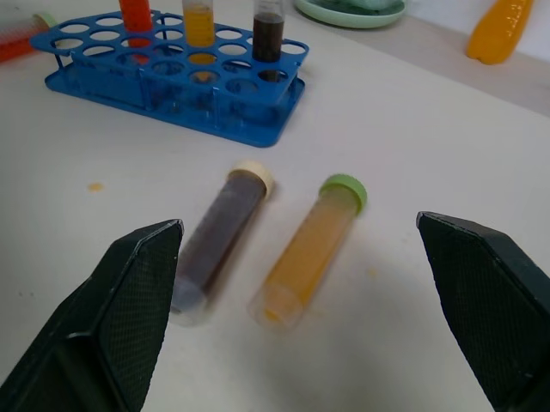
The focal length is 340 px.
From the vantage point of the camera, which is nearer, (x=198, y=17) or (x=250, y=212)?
(x=250, y=212)

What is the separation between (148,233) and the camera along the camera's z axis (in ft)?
0.276

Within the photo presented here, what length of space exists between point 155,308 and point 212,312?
12.4 cm

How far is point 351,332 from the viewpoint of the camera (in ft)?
0.631

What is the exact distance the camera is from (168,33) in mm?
360

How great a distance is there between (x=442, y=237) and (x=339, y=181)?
0.519 feet

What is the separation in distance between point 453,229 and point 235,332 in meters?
0.140

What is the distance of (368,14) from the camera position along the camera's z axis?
55.2 centimetres

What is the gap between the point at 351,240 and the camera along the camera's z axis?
24.0cm

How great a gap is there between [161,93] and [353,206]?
8.21 inches

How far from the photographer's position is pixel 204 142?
12.06 inches

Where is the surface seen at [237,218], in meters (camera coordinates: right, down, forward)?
(-0.021, 0.009, 0.227)

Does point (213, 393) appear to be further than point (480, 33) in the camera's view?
No

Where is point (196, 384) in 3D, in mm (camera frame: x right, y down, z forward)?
(-37, 90, 169)

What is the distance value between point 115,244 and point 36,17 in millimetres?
517

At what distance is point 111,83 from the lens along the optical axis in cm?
31.3

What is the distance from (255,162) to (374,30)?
0.426m

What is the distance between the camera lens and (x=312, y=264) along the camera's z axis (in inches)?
8.14

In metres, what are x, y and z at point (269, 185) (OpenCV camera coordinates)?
(0.000, -0.015, 0.259)

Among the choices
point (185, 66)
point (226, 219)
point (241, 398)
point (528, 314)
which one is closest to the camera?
point (528, 314)

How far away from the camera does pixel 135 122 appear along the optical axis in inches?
12.57

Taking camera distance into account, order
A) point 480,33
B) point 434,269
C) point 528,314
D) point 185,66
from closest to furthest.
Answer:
point 528,314
point 434,269
point 185,66
point 480,33
